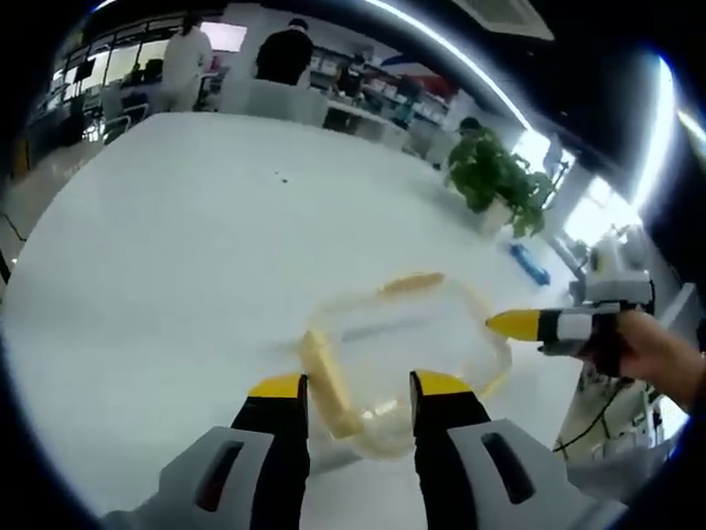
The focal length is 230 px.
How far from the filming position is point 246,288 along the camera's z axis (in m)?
0.209

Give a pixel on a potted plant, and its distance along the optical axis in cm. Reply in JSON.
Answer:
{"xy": [500, 177], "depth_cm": 51.4}

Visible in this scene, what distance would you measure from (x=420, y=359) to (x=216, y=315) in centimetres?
20.4

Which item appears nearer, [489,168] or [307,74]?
[489,168]

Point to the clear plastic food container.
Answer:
(403, 358)

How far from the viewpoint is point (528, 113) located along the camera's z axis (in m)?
3.059

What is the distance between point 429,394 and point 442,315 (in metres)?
0.232

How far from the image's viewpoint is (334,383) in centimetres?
10.6

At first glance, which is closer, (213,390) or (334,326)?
(213,390)

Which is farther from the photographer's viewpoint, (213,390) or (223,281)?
(223,281)

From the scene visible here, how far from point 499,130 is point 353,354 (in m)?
5.919

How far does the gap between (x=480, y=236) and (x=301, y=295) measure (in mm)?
565

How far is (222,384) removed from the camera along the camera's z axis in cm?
13.7

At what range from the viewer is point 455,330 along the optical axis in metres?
0.280

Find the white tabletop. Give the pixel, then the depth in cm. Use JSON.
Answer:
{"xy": [164, 243], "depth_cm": 19.7}

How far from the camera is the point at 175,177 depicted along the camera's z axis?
0.285m

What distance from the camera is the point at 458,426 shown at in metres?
0.057

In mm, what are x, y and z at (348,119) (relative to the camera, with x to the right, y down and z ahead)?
(-163, -2038, 2806)

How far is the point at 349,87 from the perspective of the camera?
2642 millimetres

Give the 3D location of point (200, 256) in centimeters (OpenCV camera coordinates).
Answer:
(-17.0, -1.1, 20.9)
